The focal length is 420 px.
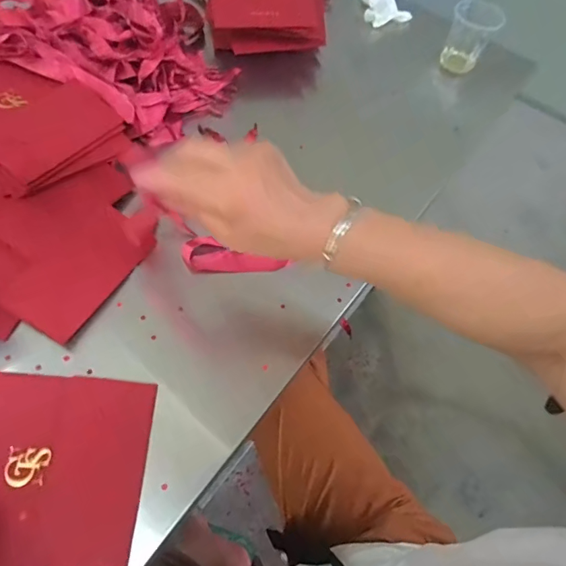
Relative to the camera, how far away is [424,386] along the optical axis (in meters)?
1.207

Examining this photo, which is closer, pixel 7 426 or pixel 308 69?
pixel 7 426

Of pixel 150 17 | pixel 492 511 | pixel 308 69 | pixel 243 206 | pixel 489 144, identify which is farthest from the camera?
pixel 489 144

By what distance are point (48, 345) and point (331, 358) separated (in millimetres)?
930

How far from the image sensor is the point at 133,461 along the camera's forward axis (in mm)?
350

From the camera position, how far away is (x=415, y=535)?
470 mm

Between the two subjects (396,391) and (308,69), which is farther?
(396,391)

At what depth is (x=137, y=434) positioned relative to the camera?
36.0cm

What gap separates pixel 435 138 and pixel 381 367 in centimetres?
74.3

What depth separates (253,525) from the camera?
1.004 m

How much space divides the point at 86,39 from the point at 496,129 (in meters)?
1.638

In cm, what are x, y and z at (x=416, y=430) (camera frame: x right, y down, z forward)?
(37.0, 40.7, 119.6)

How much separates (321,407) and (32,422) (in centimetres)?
32.0

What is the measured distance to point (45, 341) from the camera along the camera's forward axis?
38.8 cm

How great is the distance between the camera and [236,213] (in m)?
0.279

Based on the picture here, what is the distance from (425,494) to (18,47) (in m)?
1.262

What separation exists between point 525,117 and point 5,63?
5.594ft

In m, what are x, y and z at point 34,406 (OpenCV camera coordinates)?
(-0.204, 0.101, 0.344)

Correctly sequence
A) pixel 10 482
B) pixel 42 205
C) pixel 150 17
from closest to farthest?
pixel 10 482
pixel 42 205
pixel 150 17

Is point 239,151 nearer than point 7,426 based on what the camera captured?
Yes

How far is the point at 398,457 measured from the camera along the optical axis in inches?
46.57

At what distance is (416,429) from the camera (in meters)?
1.197

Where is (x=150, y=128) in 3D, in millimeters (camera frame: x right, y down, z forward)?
(-158, -185, 498)
